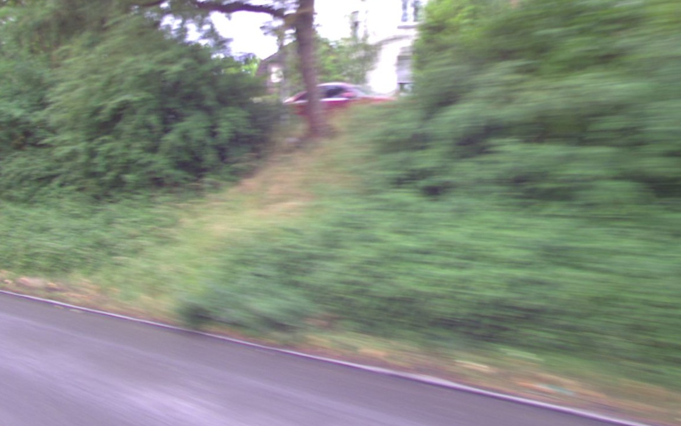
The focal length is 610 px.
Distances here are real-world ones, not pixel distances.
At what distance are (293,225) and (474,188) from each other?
138 inches

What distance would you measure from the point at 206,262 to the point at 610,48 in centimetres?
624

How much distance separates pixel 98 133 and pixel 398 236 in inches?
350

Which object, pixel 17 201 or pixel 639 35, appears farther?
pixel 17 201

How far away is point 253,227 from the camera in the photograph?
9.94 metres

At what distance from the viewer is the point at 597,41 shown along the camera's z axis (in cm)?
733

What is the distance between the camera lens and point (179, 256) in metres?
10.2

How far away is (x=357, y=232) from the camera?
7.04 metres

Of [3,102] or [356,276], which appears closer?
[356,276]

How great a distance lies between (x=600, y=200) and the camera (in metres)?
6.29

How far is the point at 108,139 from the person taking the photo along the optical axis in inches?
492

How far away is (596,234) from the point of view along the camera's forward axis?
5.83 m

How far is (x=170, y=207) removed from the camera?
12.0m

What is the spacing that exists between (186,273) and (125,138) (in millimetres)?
4607

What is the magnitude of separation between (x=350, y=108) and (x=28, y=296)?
23.5ft

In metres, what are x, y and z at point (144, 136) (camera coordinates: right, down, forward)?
(-4.04, -1.52, 12.28)

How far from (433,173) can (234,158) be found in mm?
5708

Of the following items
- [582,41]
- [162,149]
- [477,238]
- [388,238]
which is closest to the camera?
[477,238]

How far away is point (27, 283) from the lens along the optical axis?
11347 millimetres

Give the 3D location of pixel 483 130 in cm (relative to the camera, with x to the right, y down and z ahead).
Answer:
(176, -99, 757)

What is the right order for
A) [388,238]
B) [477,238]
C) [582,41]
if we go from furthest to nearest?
1. [582,41]
2. [388,238]
3. [477,238]

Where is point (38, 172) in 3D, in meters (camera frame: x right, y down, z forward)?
(-7.20, -0.94, 14.18)

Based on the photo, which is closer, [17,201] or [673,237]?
[673,237]
